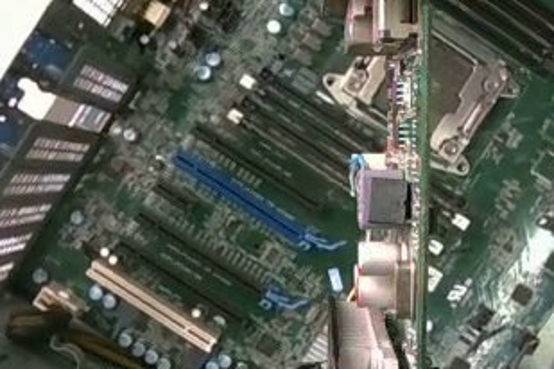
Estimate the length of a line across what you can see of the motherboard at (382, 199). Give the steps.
Physical span ≈ 30.0 cm
Edges: (128, 39), (552, 306)
Span in the image = √((552 - 128)² + (306 - 39)²) = 501 px
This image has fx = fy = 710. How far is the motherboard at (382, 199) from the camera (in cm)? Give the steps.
Depth = focal length · physical span / span in the image = 710 · 30.0 / 501 = 42.5 cm
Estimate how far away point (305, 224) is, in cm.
42.4
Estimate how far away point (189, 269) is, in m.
0.423
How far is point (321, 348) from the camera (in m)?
0.420
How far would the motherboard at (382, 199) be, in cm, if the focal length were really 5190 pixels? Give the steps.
Depth = focal length · physical span / span in the image = 5190 · 30.0 / 501 = 310.8 cm
